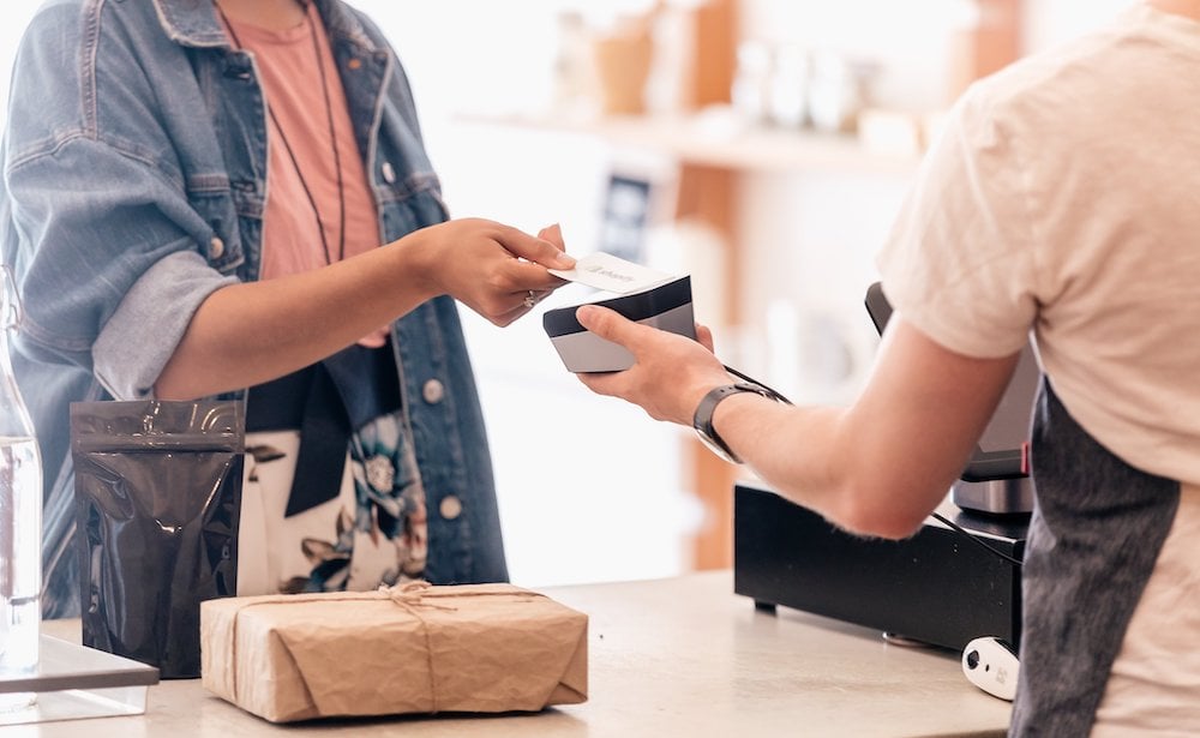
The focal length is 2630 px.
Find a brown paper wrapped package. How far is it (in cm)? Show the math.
Location: (395, 651)
Endpoints: (201, 654), (586, 651)
Span in the image = √((586 - 201)² + (654 - 651)²) = 385 px
Actual span ≈ 25.6 cm
Distance from the camera = focal length · actual span / span in the image = 2630 · 25.6 / 385 = 174.9 cm
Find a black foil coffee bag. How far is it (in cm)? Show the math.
Location: (155, 522)
Endpoints: (150, 664), (162, 402)
Span in the image = √((162 - 150)² + (664 - 402)²) = 262 px
Actual span ≈ 18.5 cm
Distance from the camera = focal length · actual span / span in the image = 2630 · 18.5 / 262 = 185.7 cm
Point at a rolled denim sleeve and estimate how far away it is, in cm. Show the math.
Location: (151, 323)
Endpoints: (106, 389), (199, 256)
Span in the image = √((199 - 106)² + (389 - 256)²) = 162 px
Actual span ≈ 12.4 cm
Distance from the camera = focal length · actual span / span in the image = 2630 · 12.4 / 162 = 201.3 cm
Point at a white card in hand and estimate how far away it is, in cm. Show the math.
Location: (611, 274)
Endpoints: (549, 270), (669, 279)
Span in the image = √((669 - 549)² + (279 - 270)²) = 120 px
Actual span ≈ 8.5 cm
Distance from the camera = focal length · actual span / span in the image = 2630 · 8.5 / 120 = 186.3 cm
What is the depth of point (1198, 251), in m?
1.52
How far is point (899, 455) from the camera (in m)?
1.57
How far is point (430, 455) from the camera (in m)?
2.22
